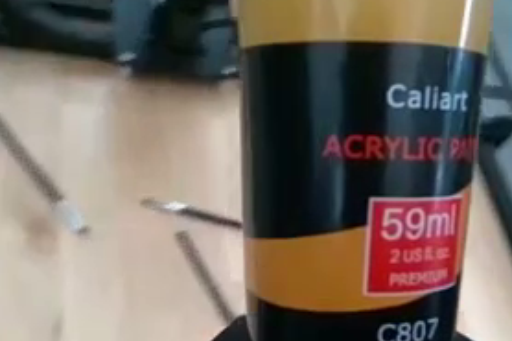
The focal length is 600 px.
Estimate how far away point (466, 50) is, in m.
0.074
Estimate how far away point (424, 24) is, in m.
0.070
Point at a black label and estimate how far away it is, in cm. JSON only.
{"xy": [358, 107], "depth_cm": 7.1}
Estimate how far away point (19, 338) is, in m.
0.442
